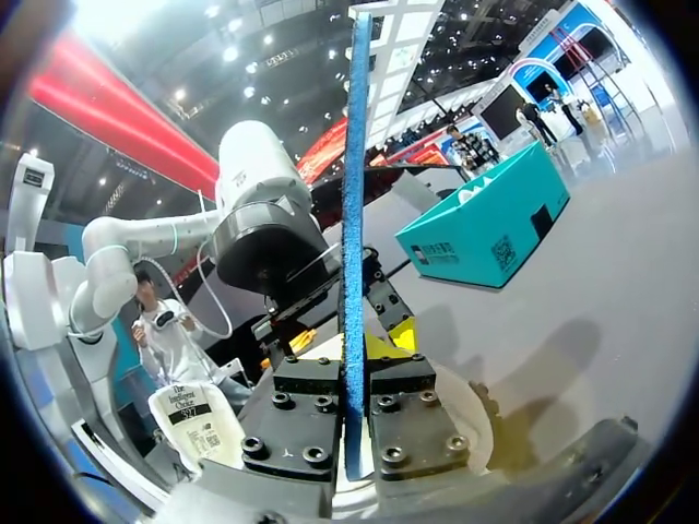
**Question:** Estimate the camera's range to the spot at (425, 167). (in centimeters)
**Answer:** 269.0 centimeters

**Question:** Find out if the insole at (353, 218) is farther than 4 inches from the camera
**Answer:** no

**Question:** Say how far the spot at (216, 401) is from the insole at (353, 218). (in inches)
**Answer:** 6.0 inches

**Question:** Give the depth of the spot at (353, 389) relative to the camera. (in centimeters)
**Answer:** 7.6 centimeters

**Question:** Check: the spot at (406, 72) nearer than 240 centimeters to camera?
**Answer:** no

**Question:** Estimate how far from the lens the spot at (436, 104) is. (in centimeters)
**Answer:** 654.9 centimeters

